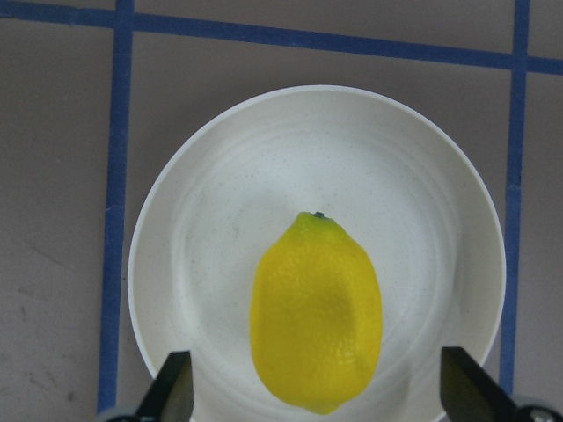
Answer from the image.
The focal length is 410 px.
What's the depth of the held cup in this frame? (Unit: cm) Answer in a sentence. I don't see the held cup anywhere in the frame.
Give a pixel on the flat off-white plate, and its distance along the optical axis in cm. (220, 176), 21.9 centimetres
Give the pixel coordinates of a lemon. (317, 316)
